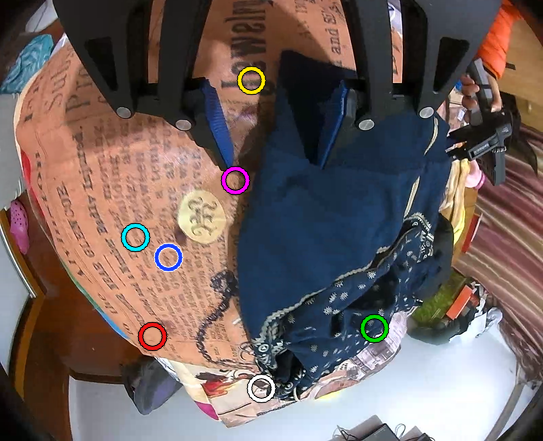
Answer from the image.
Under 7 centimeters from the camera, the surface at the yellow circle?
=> No.
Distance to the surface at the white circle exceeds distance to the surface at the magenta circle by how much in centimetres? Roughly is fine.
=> Just about 34 centimeters.
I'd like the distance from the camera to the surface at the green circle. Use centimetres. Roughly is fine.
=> About 23 centimeters from the camera.
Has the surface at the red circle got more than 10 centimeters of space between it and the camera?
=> Yes.
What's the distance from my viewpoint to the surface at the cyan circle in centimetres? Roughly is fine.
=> Approximately 12 centimeters.
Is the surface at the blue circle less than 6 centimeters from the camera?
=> No.
